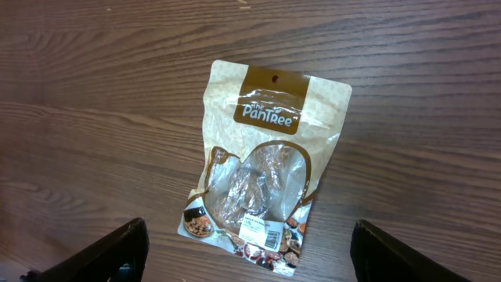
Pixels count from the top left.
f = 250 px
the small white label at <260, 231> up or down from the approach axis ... down
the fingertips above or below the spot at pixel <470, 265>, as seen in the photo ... above
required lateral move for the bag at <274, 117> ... right
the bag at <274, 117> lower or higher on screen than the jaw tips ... higher
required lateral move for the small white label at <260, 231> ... right
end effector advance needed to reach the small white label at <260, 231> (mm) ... 150
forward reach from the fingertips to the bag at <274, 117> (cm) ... 18.6
